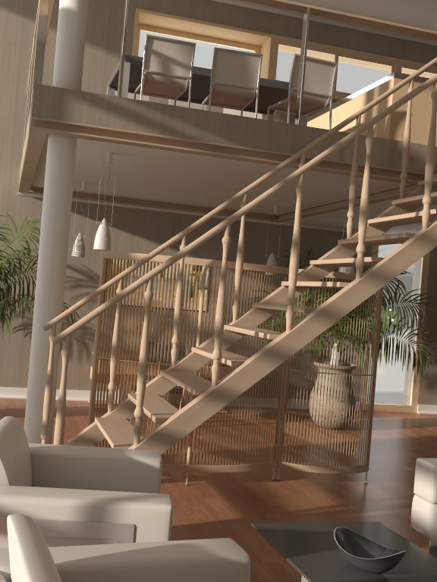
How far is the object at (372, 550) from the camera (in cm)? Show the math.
Opposite edges: (333, 533), (401, 559)
True size ≈ 30.4 cm
Size in the image = √((401 − 333)² + (559 − 533)²) = 73 px
Focal length ≈ 670 px
Depth = focal length × true size ÷ size in the image = 670 × 30.4 ÷ 73 = 279.0 cm
